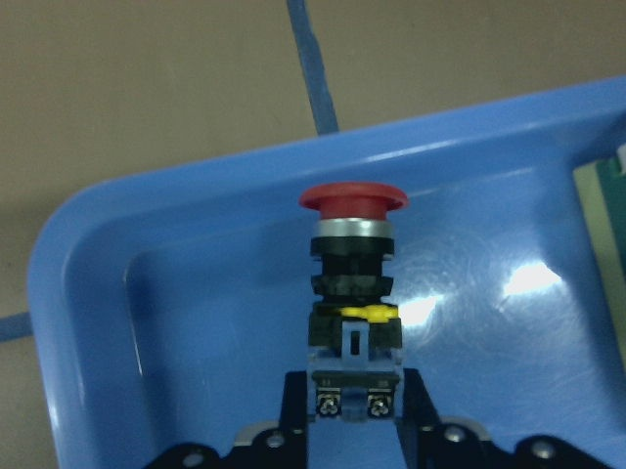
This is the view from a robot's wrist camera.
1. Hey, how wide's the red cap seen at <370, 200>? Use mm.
11 mm.
